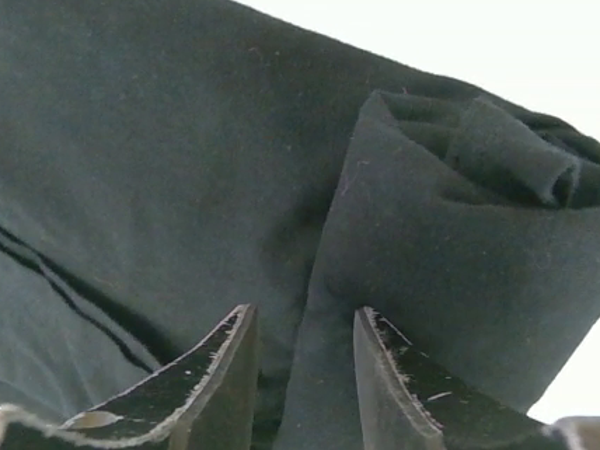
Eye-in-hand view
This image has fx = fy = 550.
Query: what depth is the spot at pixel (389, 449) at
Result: 8.7 centimetres
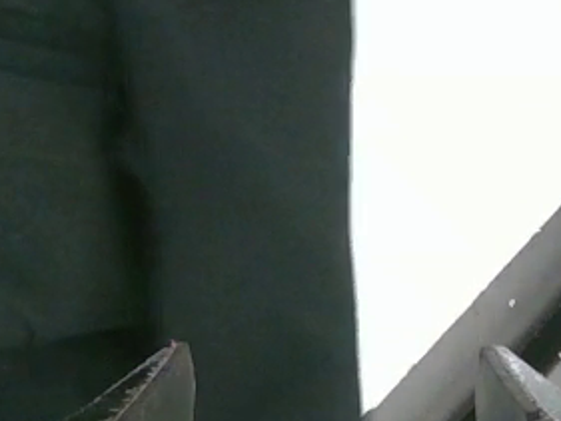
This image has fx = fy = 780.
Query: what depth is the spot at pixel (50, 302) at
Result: 21.5 centimetres
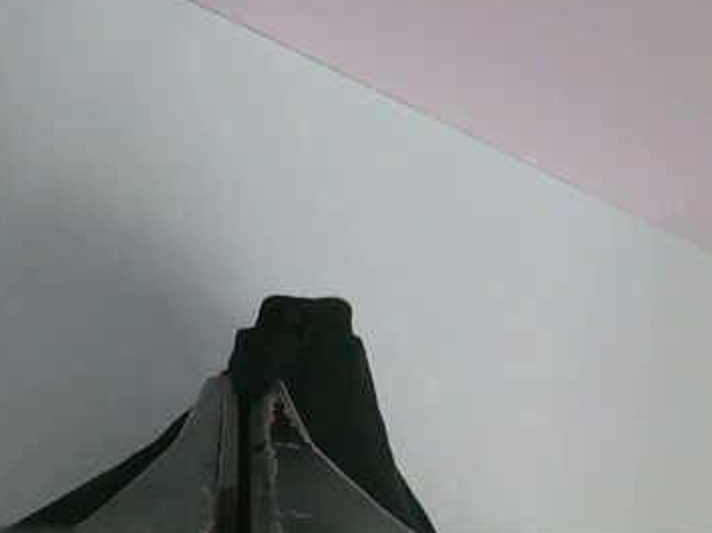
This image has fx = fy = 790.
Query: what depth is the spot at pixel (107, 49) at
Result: 25.5 centimetres
